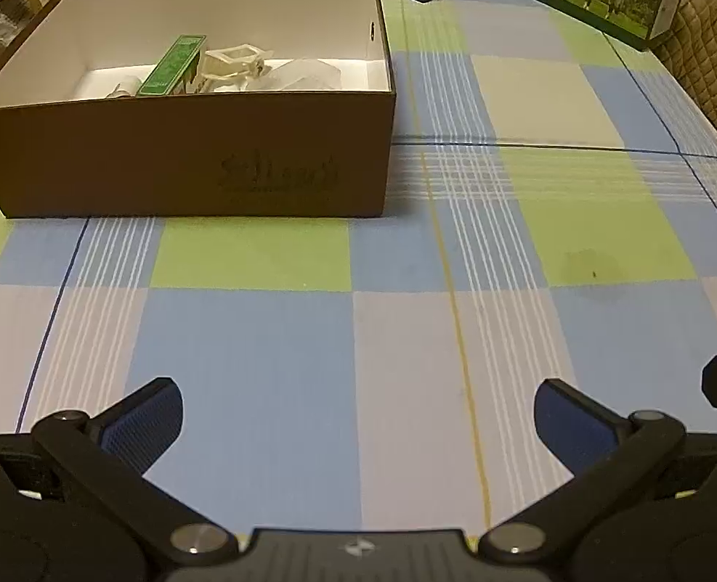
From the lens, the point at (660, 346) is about 357 millimeters away.
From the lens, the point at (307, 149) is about 370 millimeters away.
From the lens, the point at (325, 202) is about 412 millimeters away.
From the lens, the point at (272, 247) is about 405 millimeters away.
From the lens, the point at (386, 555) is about 60 millimeters away.
